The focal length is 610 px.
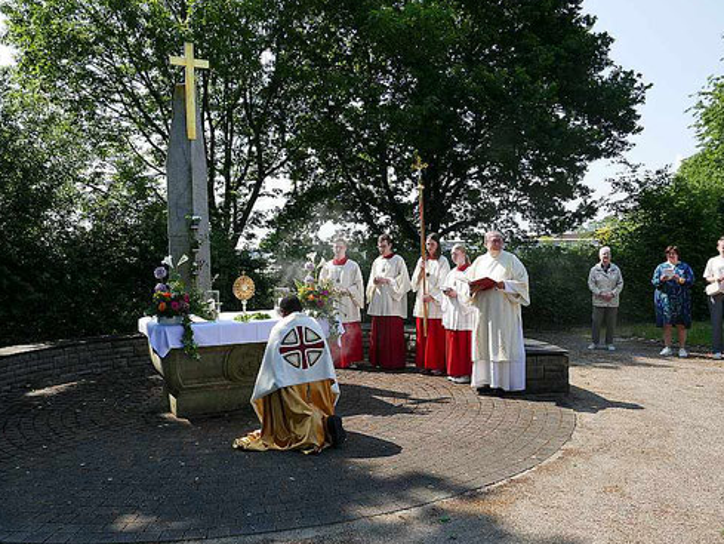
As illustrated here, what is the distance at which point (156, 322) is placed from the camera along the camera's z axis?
24.8 feet

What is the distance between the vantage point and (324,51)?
17.0 meters

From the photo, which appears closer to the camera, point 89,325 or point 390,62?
point 89,325

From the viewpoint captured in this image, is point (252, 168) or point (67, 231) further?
point (252, 168)

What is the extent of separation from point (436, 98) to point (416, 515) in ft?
44.1

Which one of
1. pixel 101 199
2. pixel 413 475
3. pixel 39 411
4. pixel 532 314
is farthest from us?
pixel 532 314

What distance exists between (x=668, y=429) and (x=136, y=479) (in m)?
5.63

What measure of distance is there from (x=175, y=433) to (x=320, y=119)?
12.2m

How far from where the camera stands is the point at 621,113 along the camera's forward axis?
18484 millimetres

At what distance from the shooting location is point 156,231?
12230 mm

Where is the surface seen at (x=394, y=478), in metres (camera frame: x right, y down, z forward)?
(0.29, 1.81, 5.36)

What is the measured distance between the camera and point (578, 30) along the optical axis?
1815 cm

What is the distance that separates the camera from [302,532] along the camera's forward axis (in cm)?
432

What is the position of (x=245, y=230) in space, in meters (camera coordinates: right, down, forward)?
(-3.49, -1.23, 18.20)

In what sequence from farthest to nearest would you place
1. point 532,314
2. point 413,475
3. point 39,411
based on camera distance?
1. point 532,314
2. point 39,411
3. point 413,475

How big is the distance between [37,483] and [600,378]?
8.07 m

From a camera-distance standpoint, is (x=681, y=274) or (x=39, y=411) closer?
(x=39, y=411)

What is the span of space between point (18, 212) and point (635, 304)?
15.9m

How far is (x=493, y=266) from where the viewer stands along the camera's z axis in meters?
8.74

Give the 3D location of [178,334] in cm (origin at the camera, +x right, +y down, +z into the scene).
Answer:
(-220, 74, 728)

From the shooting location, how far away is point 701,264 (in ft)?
59.5

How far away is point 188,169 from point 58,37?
823cm

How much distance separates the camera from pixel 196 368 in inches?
296
